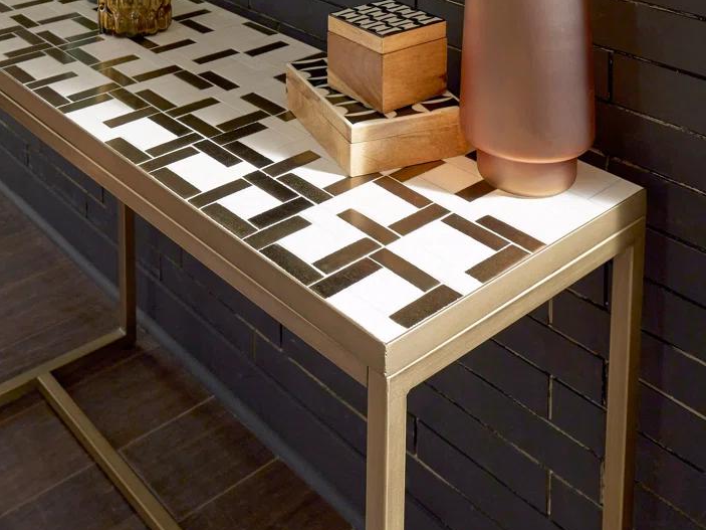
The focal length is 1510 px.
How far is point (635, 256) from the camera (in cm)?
168.6
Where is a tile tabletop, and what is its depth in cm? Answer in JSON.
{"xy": [270, 155], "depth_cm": 176.1}
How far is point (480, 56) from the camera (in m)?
1.571
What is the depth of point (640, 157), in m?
1.722
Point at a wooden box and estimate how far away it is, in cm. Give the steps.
Location: (372, 127)
Edges: (287, 99), (466, 151)
Apparent size = sqrt((466 - 287)^2 + (151 - 99)^2) = 186 px
Actual size: about 21.2 cm
Depth = focal length * actual size / apparent size = 1510 * 21.2 / 186 = 172.1 cm
